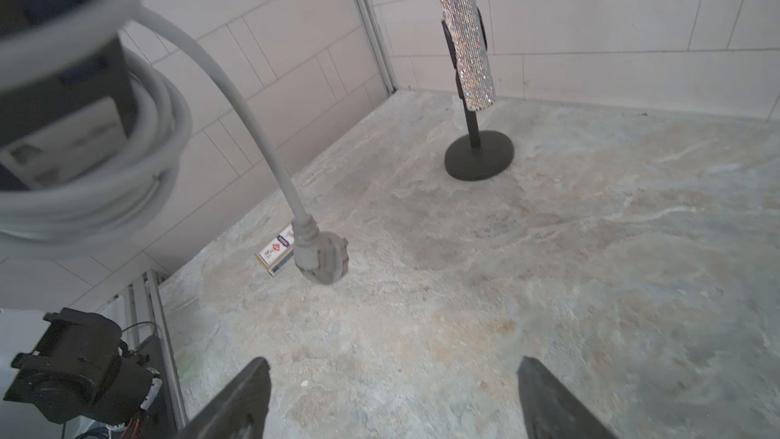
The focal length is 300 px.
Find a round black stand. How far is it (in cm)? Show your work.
Pixel: (471, 164)
Endpoints: (444, 165), (513, 147)
Span in pixels = √((513 - 444)² + (165 - 147)²) = 71 px
Actual span ≈ 11.3 cm
Distance = focal length · actual span / span in pixels = 300 · 11.3 / 71 = 47.7 cm
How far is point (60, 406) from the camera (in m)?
0.322
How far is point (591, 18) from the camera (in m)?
0.456
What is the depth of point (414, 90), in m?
0.824
